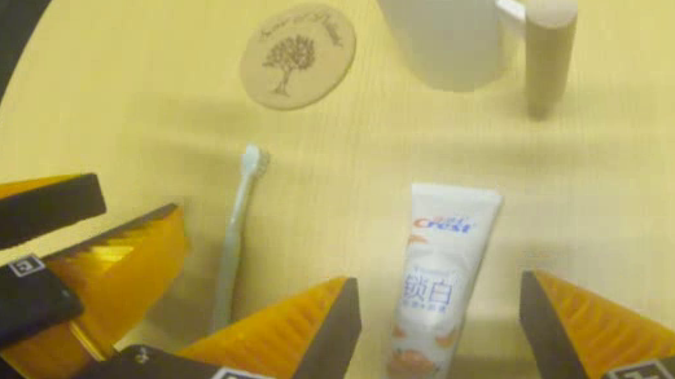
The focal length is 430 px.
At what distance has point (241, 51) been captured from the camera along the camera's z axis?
12.72 inches

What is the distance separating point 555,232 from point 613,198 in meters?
0.042

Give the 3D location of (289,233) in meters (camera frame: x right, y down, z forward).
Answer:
(-0.032, 0.033, 0.273)

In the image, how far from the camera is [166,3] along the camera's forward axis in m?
0.376

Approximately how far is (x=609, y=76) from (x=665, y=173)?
83 mm

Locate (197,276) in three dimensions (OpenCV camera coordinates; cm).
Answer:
(-10.4, 7.6, 29.1)

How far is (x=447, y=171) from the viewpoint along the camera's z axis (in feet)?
0.805

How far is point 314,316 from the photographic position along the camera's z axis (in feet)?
0.433

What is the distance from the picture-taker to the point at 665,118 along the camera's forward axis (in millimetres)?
199

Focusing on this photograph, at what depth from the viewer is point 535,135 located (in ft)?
0.756

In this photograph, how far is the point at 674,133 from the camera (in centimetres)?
19.5

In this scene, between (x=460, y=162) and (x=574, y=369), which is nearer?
(x=574, y=369)

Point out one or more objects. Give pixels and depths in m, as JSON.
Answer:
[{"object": "wooden handle", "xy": [548, 49], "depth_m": 0.151}, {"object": "round cork coaster", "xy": [298, 54], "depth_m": 0.299}, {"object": "white toothpaste tube", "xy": [429, 302], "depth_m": 0.213}, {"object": "toothbrush", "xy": [235, 230], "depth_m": 0.282}]

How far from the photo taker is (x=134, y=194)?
32.9cm

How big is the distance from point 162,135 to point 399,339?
0.253m

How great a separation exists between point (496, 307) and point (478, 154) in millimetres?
106

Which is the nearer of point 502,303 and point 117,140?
point 502,303

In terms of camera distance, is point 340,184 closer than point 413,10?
No
